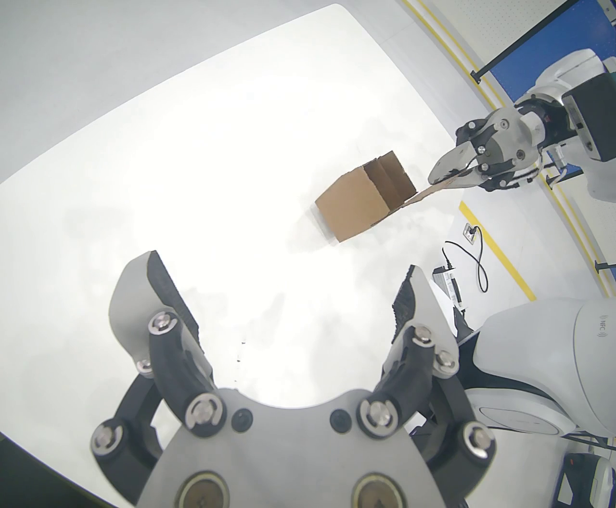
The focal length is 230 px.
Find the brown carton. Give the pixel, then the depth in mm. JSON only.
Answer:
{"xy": [359, 206], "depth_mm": 330}

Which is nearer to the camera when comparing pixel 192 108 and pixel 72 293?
pixel 72 293

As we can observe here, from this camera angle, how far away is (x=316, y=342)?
0.353 meters

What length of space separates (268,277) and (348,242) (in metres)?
0.168

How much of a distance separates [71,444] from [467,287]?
185.8 centimetres

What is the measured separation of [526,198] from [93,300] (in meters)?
3.148

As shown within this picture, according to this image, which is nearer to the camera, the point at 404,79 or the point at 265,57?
the point at 265,57

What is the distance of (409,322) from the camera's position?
86 mm

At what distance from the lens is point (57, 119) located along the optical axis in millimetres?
768

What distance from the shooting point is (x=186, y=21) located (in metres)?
1.058

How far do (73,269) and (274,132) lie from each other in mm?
347

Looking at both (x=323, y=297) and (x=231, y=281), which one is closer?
(x=231, y=281)

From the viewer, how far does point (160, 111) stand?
0.317 m

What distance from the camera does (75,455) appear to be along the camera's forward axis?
0.208 meters

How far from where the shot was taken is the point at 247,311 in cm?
31.6

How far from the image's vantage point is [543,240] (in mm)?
2062

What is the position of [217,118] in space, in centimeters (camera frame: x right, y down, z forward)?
(-12.1, -22.0, 35.3)

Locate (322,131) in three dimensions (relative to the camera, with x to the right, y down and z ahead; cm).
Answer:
(5.5, -24.9, 44.4)
